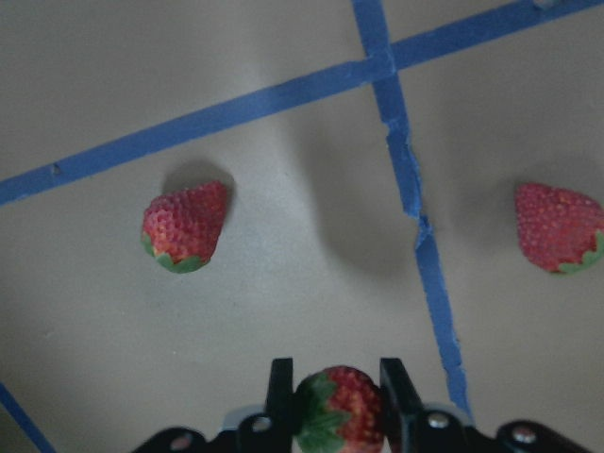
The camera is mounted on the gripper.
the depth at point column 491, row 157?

Depth: 16.9 cm.

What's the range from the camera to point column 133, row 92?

Its depth is about 16.6 cm.

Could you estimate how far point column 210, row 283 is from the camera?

Close to 20.1 cm.

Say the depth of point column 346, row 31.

15.3 cm, roughly.

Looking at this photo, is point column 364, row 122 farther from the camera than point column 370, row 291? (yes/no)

no

